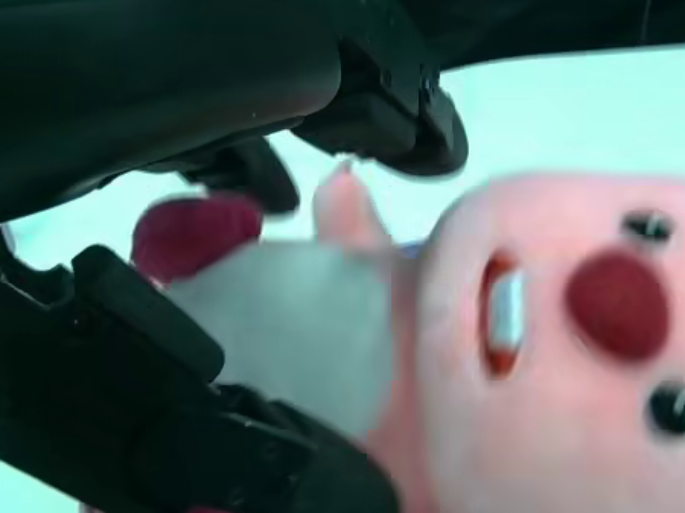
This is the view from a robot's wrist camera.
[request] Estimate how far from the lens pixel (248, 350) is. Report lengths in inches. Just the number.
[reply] 5.2
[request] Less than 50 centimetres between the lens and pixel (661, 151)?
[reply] Yes.
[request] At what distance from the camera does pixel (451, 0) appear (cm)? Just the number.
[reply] 64.9
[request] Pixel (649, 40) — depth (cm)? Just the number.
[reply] 64.8
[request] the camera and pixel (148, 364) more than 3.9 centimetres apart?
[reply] Yes.
